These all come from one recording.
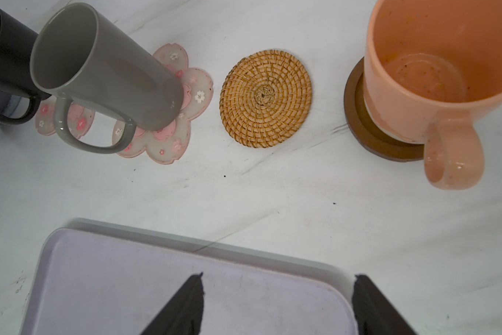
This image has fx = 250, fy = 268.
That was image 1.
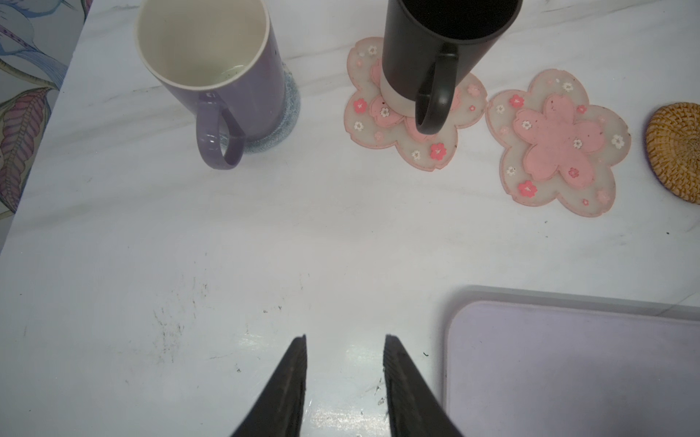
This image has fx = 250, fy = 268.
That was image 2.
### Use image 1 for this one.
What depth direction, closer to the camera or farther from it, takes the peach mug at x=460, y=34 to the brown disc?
Farther.

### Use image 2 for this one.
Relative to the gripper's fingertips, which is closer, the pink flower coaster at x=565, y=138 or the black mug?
The black mug.

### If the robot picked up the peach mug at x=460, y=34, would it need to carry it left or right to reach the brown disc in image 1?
Left.

